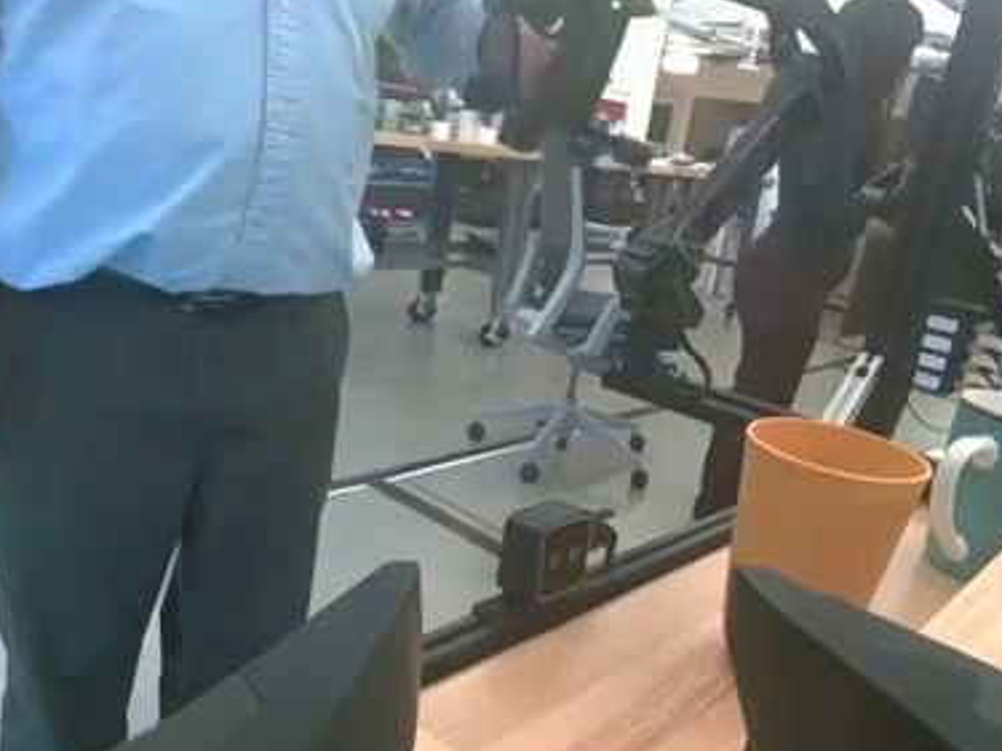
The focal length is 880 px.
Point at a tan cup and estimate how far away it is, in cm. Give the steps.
Pixel: (835, 485)
Edges: (743, 481), (900, 531)
Size in pixels = √((900 − 743)² + (531 − 481)²) = 165 px
Actual size ≈ 7.3 cm
Distance = focal length × actual size ÷ size in pixels = 880 × 7.3 ÷ 165 = 38.9 cm
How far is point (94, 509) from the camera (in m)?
0.72
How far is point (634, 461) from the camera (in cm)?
308.5
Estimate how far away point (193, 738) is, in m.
0.07
